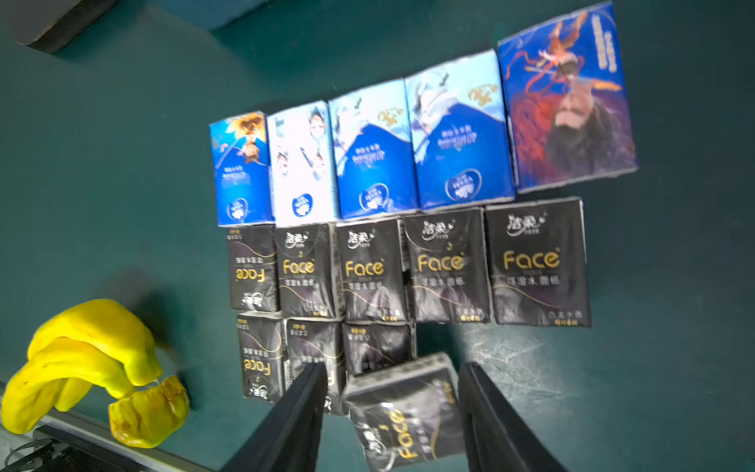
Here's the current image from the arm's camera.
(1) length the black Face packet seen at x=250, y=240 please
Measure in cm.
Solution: 6.0 cm.
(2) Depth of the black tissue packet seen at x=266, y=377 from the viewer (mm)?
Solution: 199 mm.
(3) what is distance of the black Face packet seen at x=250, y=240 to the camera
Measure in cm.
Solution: 20.2 cm.
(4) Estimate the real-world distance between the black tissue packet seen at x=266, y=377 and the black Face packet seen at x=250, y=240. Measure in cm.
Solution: 9.7 cm.
